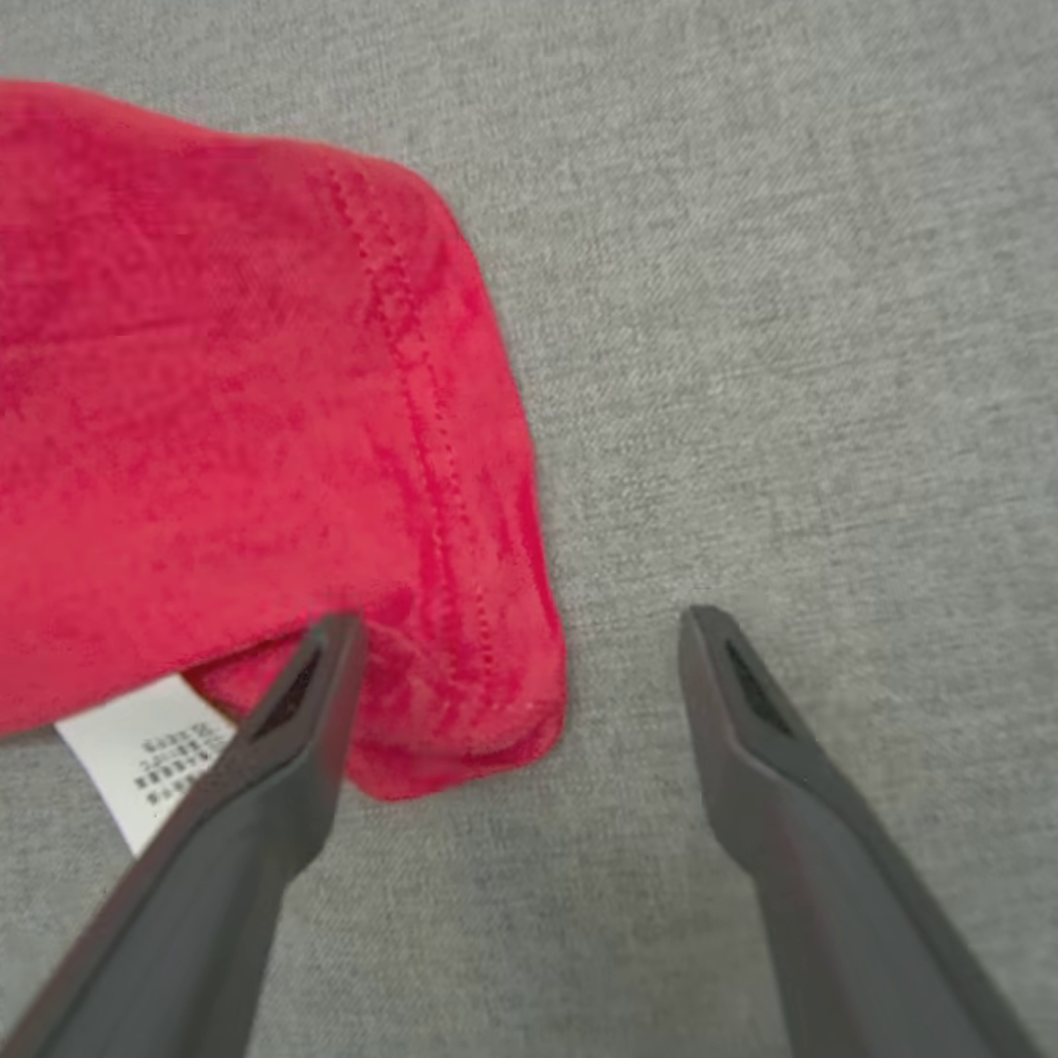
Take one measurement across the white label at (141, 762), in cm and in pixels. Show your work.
Actual size ≈ 2.2 cm
Endpoints: (97, 790), (221, 713)
Size in pixels = √((221 − 97)² + (790 − 713)²) = 146 px
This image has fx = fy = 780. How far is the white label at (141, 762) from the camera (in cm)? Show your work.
Distance from the camera = focal length × actual size ÷ size in pixels = 780 × 2.2 ÷ 146 = 11.8 cm
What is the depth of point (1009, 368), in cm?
10.1
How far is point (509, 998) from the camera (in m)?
0.11
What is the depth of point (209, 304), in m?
0.12
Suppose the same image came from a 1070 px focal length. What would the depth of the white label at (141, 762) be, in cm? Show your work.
Distance from the camera = focal length × actual size ÷ size in pixels = 1070 × 2.2 ÷ 146 = 16.1 cm
